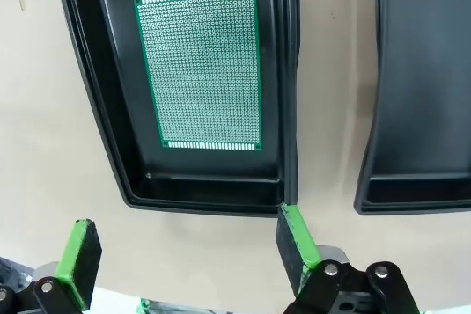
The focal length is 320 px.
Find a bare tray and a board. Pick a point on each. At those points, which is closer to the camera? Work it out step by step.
Bare tray: at (431, 69), depth ≈ 17.0 cm
Board: at (202, 69), depth ≈ 21.2 cm
Compare the depths: 17.0 < 21.2
Closer to the camera: bare tray
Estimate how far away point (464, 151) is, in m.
0.192
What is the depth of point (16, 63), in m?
0.243
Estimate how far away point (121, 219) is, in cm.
32.2
